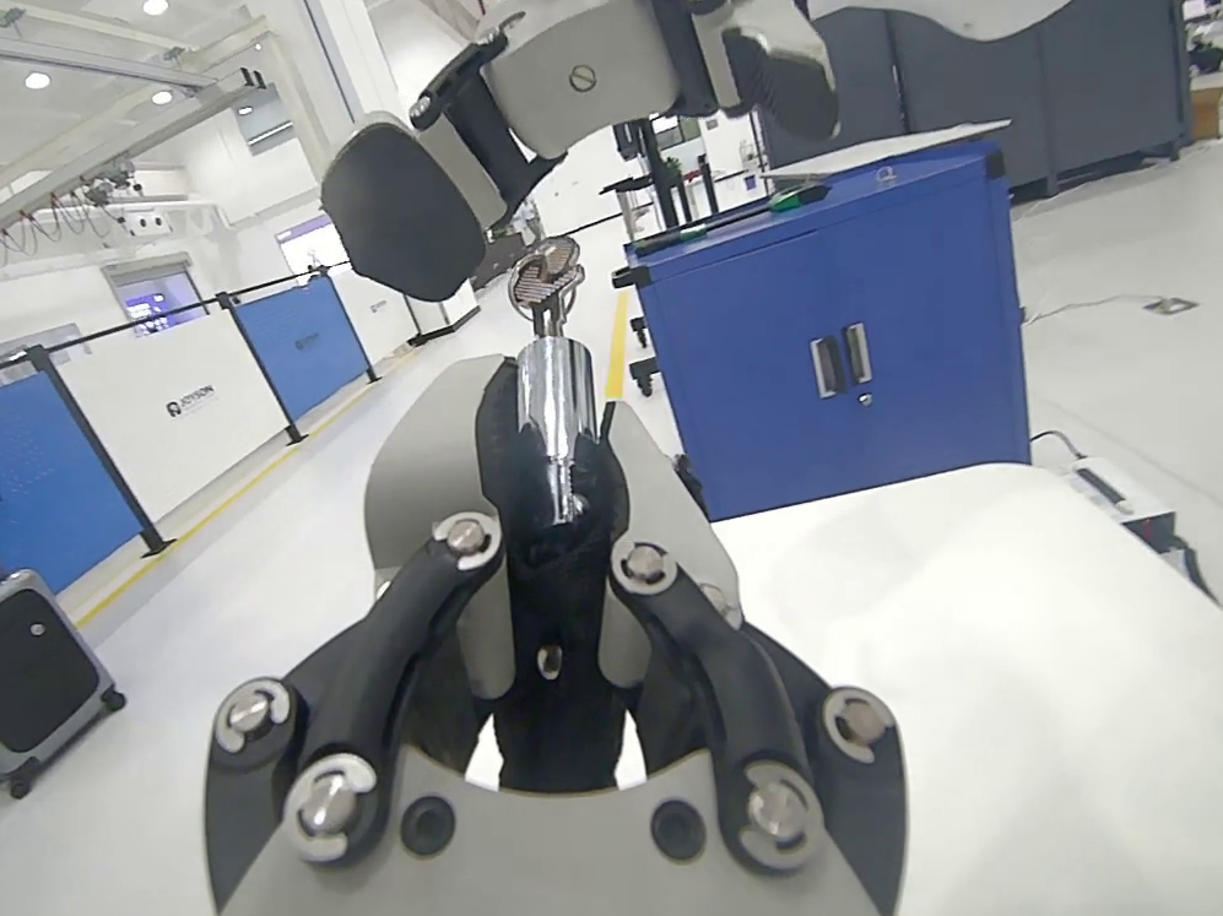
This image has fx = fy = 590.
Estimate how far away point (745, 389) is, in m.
1.082
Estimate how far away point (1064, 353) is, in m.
1.891
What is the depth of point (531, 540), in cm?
10.9
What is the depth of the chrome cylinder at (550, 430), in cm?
13.4
